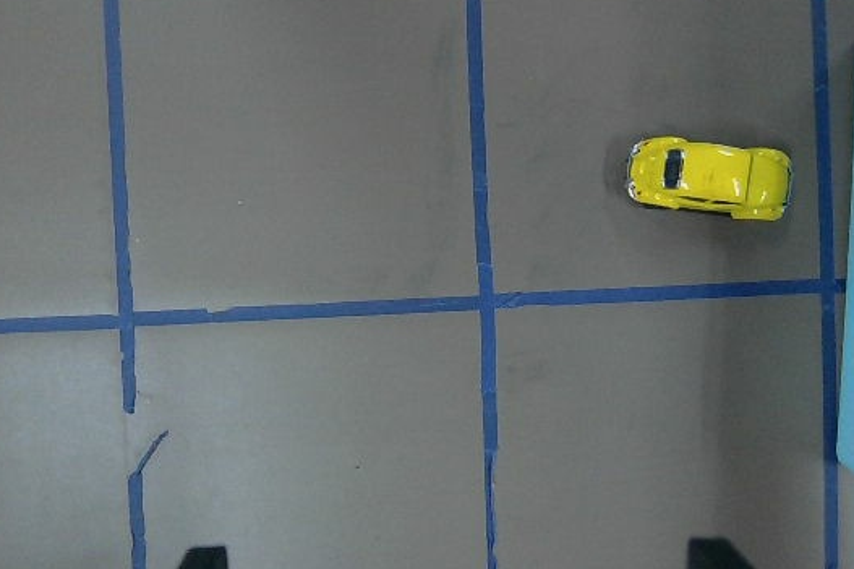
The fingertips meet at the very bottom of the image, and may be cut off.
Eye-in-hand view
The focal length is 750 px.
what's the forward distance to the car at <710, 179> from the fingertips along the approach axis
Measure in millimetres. 331 mm
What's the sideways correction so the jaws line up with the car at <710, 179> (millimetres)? Right 186 mm
